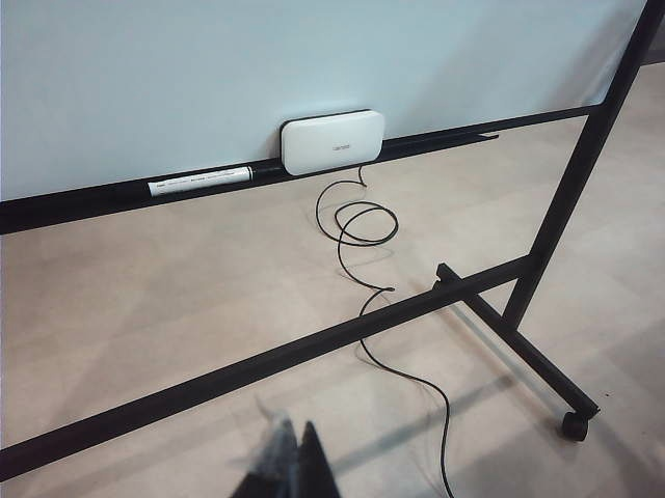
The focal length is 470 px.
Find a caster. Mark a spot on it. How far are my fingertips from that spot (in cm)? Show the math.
Where the fingertips would meet: pixel (295, 439), depth: about 9.5 cm
Caster: pixel (574, 423), depth: about 104.6 cm
Forward = object depth - fingertip depth = 104.6 - 9.5 = 95.1 cm
Right of the fingertips: about 52.2 cm
Down from the fingertips: about 34.6 cm
Straight-line distance = sqrt(forward^2 + right^2 + down^2) = sqrt(95.1^2 + 52.2^2 + 34.6^2) = 113.9 cm
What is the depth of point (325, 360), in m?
1.18
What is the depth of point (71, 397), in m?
1.04
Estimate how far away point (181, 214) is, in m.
1.61
